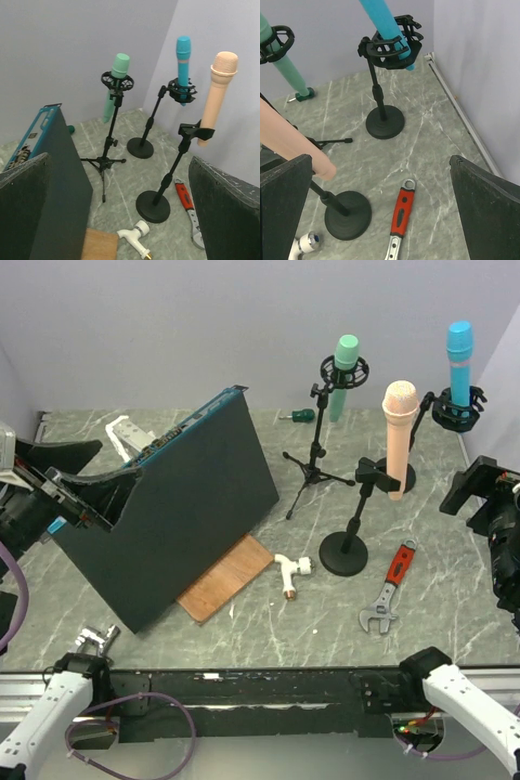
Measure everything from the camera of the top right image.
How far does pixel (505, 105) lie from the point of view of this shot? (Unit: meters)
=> 0.485 meters from the camera.
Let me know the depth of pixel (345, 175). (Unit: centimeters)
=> The depth is 60.4 centimeters.
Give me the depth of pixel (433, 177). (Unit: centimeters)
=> Around 56.9 centimeters.
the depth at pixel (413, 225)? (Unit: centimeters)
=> Pixel (413, 225) sits about 51.8 centimeters away.
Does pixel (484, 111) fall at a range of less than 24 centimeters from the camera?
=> no
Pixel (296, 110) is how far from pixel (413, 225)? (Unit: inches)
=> Roughly 19.7 inches.
